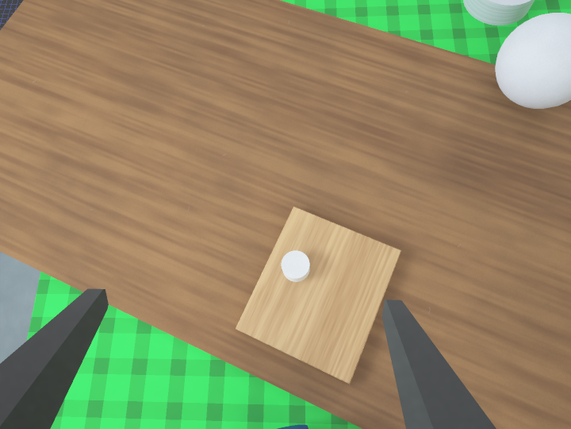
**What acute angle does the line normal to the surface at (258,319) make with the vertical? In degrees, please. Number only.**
0

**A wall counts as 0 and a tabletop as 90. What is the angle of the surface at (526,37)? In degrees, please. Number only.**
42

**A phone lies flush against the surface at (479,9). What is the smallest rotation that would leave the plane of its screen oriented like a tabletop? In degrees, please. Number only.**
90

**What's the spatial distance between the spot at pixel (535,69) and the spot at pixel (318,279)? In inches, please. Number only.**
7.0

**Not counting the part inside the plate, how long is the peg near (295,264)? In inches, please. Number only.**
0.4

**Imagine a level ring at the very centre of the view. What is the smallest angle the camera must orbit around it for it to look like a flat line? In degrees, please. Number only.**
71

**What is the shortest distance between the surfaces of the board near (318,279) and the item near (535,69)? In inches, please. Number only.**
4.8

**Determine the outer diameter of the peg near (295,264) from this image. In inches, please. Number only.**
0.6

